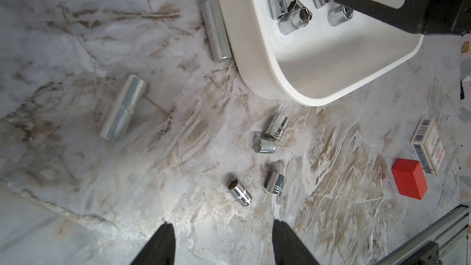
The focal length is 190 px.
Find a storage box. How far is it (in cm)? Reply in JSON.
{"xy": [427, 145], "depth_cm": 34.3}
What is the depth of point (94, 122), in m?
0.144
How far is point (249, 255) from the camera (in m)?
0.207
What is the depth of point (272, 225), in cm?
22.0
